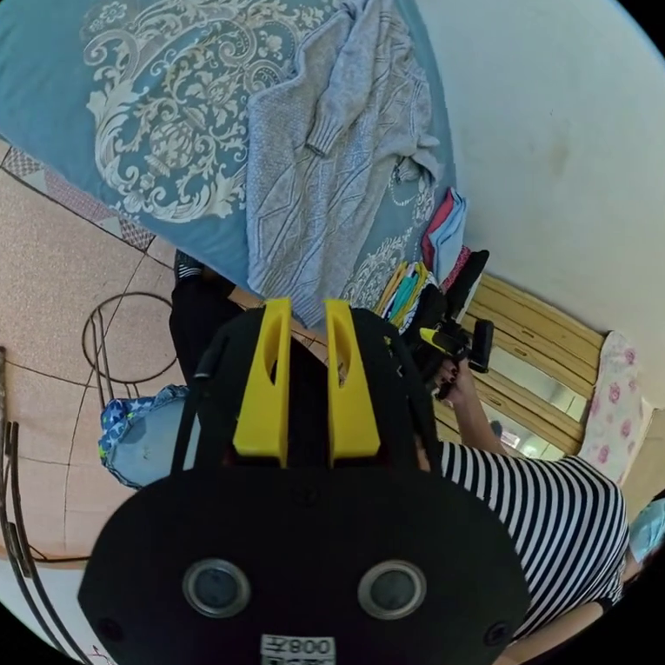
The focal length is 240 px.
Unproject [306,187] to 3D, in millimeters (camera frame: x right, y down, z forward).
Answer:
(-39, -240, 359)

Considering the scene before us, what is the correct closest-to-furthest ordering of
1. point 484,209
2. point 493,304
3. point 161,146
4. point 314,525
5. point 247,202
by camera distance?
point 314,525 → point 161,146 → point 247,202 → point 484,209 → point 493,304

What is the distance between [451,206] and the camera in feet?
2.63

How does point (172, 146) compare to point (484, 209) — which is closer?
point (172, 146)

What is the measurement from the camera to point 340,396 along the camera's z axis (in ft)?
0.26

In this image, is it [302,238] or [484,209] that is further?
[484,209]

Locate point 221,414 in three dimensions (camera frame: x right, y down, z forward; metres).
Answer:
(-0.034, 0.026, 0.068)

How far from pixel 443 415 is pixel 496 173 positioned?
1.30 meters

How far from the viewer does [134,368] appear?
702 mm

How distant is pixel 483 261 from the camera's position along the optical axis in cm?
108.5

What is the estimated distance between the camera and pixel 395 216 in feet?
2.06

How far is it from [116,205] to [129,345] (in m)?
0.68

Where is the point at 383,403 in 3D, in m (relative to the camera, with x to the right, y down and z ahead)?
(0.017, 0.023, 0.077)

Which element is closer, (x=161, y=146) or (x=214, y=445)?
(x=214, y=445)

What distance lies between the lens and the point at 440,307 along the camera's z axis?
849 mm

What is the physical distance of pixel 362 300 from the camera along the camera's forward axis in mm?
704

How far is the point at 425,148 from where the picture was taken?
542 millimetres

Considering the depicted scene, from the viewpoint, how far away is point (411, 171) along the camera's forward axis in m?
0.58

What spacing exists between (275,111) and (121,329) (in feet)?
2.54

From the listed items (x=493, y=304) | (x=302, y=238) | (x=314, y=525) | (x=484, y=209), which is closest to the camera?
(x=314, y=525)

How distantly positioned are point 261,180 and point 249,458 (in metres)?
0.33

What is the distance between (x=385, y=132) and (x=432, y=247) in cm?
50.0

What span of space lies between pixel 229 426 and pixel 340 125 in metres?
0.45
